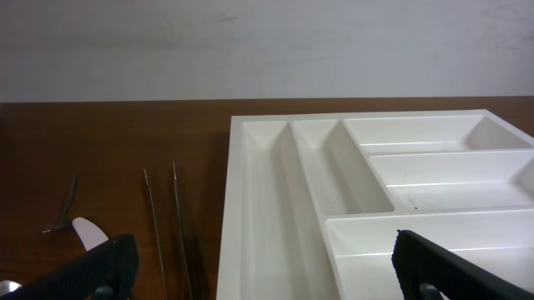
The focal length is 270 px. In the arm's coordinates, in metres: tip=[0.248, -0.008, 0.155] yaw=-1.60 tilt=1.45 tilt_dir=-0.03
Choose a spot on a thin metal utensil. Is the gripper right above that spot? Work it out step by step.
Thin metal utensil: at (143, 167)
Where the gripper would land: below the picture
Gap right in the picture ~ -0.181 m
Gap up in the picture ~ 0.260 m
Picture right, in the arm's axes = (cos(yaw), sin(yaw)) = (cos(-1.60), sin(-1.60)) = (-0.029, -1.000)
Picture up, in the arm's axes = (-sin(yaw), cos(yaw)) = (1.000, -0.029)
Move = gap right * picture right + gap up * picture up = -0.181 * (-0.029, -1.000) + 0.260 * (1.000, -0.029) = (0.265, 0.173) m
Target = tip + move = (0.248, -0.008) + (0.265, 0.173) = (0.513, 0.165) m
Distance to move = sqrt(0.265**2 + 0.173**2) = 0.316 m
Lined up (within 0.02 m)? 0.316 >= 0.02, so no
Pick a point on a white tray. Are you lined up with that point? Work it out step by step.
White tray: at (342, 178)
Where the gripper would land: below the picture
Gap right in the picture ~ 0.105 m
Gap up in the picture ~ 0.231 m
Picture right, in the arm's axes = (cos(yaw), sin(yaw)) = (cos(-1.60), sin(-1.60)) = (-0.029, -1.000)
Picture up, in the arm's axes = (-sin(yaw), cos(yaw)) = (1.000, -0.029)
Move = gap right * picture right + gap up * picture up = 0.105 * (-0.029, -1.000) + 0.231 * (1.000, -0.029) = (0.228, -0.112) m
Target = tip + move = (0.248, -0.008) + (0.228, -0.112) = (0.476, -0.120) m
Distance to move = sqrt(0.228**2 + (-0.112)**2) = 0.254 m
Lined up (within 0.02 m)? 0.254 >= 0.02, so no
